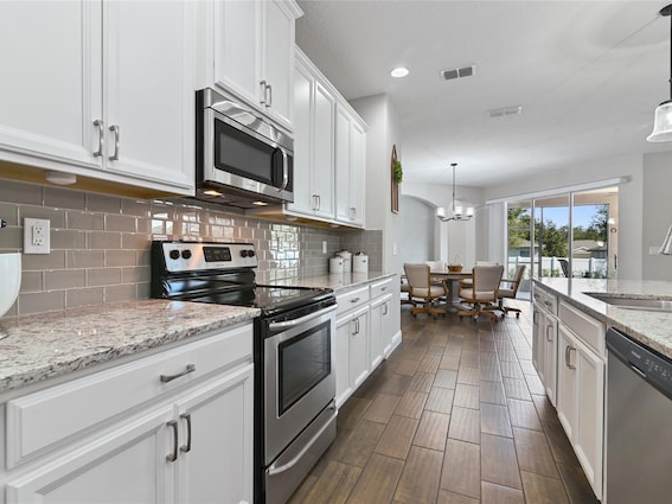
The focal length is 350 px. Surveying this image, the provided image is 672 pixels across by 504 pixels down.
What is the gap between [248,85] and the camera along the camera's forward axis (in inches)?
66.6

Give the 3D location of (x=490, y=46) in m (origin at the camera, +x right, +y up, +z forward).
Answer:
(1.21, 1.63, 2.84)

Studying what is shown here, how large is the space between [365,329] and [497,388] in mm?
1207

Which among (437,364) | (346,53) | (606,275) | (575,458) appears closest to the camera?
(575,458)

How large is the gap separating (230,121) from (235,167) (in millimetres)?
206

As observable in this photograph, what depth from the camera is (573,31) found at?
2.66 meters

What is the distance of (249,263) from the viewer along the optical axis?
7.12ft

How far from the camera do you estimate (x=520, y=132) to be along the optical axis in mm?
4946

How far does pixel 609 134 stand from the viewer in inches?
198

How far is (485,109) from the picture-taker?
13.6ft

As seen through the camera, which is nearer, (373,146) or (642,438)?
(642,438)

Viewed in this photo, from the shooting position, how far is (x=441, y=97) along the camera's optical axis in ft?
12.5

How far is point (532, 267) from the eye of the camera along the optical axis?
8.00 meters

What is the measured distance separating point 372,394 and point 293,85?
88.6 inches

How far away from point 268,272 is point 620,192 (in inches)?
259

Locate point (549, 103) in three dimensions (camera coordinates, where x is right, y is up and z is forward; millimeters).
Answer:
(2356, 1644, 4000)

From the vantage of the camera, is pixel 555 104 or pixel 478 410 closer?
pixel 478 410

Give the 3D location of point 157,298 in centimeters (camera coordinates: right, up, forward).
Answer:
(-83, -21, 157)

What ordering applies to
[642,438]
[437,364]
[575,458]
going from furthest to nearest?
[437,364] → [575,458] → [642,438]

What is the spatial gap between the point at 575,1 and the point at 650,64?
1450 millimetres

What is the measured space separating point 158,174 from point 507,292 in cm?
614

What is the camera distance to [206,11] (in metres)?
1.45

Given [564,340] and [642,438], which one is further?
[564,340]
